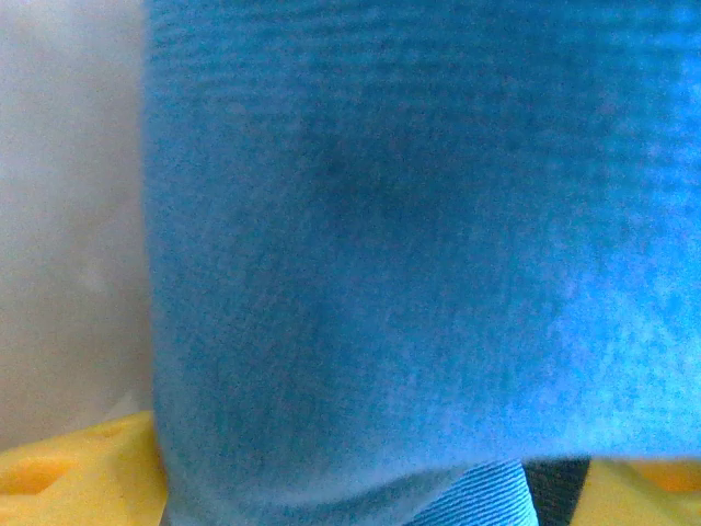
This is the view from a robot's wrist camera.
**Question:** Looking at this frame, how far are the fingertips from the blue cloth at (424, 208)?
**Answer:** ~6.0 cm

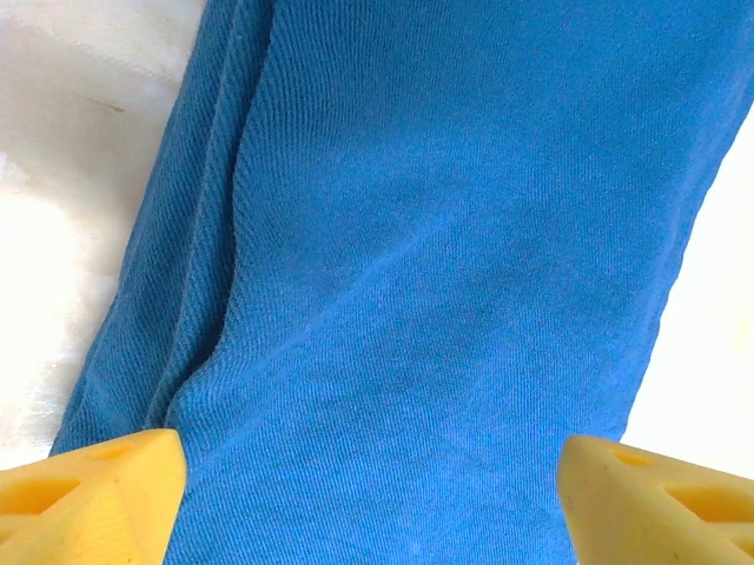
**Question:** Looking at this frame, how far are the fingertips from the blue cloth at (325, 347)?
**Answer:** ~6.6 cm

